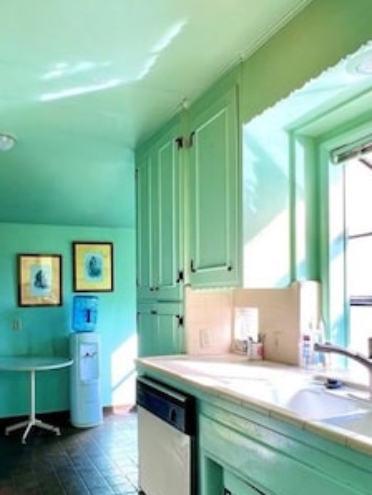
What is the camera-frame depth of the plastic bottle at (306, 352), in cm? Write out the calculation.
Edge pixels: (306, 332), (306, 368)
Physical size parallel to the image plane ≈ 17.8 cm
Apparent size = 368 - 332 = 36 px
Focal length ≈ 420 px
Depth = focal length · physical size / apparent size = 420 · 17.8 / 36 = 207.7 cm
